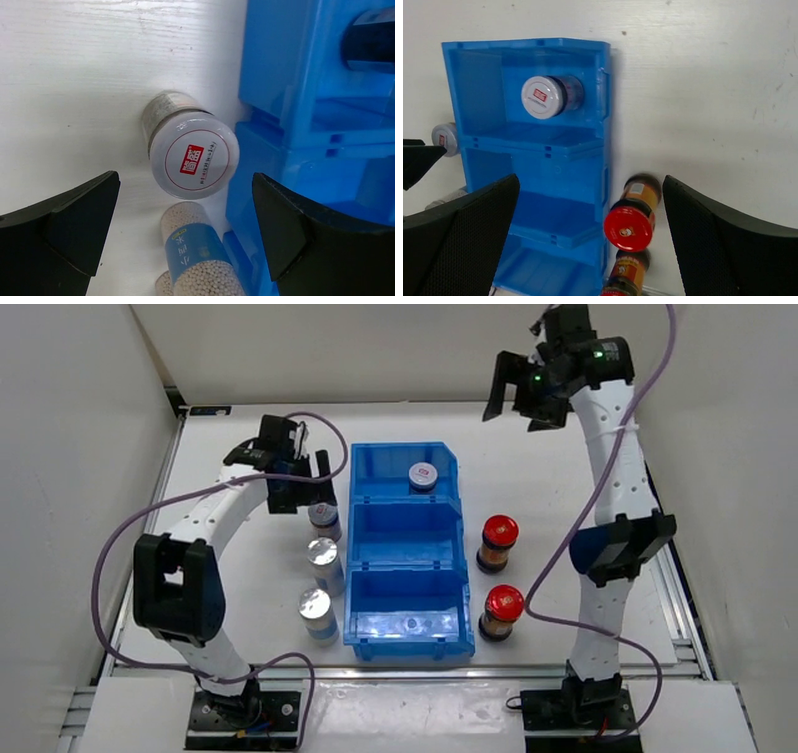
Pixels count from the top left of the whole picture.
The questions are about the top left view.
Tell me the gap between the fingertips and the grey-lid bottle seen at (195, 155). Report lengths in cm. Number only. 1.8
